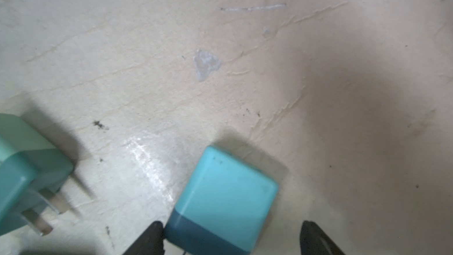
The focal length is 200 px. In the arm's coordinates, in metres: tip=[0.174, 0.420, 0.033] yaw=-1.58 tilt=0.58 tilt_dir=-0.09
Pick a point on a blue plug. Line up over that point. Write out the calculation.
Blue plug: at (230, 191)
Where the gripper would land: (235, 234)
Offset right in the picture ≈ -0.002 m
Offset up in the picture ≈ 0.020 m
Picture right, in the arm's axes = (cos(yaw), sin(yaw)) = (cos(-1.58), sin(-1.58)) = (-0.009, -1.000)
Picture up, in the arm's axes = (-sin(yaw), cos(yaw)) = (1.000, -0.009)
Move = offset right × picture right + offset up × picture up = -0.002 × (-0.009, -1.000) + 0.020 × (1.000, -0.009) = (0.020, 0.002) m
Goal = tip + move = (0.174, 0.420) + (0.020, 0.002) = (0.194, 0.422) m
Distance to move = √(0.020² + 0.002²) = 0.02010 m
Lined up to begin with (within 0.02 m)? 0.02010 ≥ 0.02, so no
